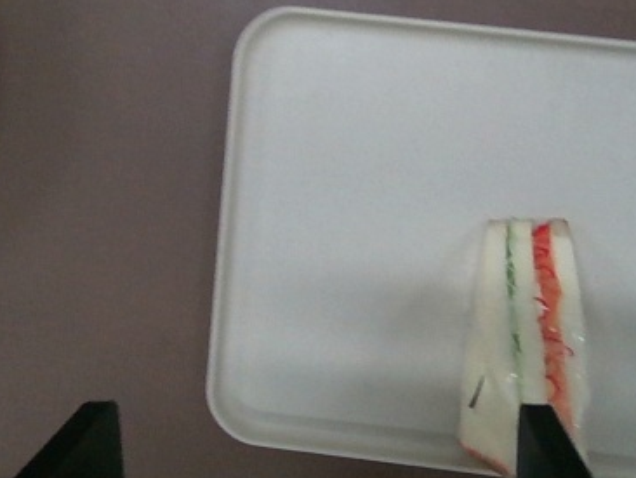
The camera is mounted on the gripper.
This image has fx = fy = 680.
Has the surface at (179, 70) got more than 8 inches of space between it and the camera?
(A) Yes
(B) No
A
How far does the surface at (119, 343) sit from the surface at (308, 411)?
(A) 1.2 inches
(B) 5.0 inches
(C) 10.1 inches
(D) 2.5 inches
B
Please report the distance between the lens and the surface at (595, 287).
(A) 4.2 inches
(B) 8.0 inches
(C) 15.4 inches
C
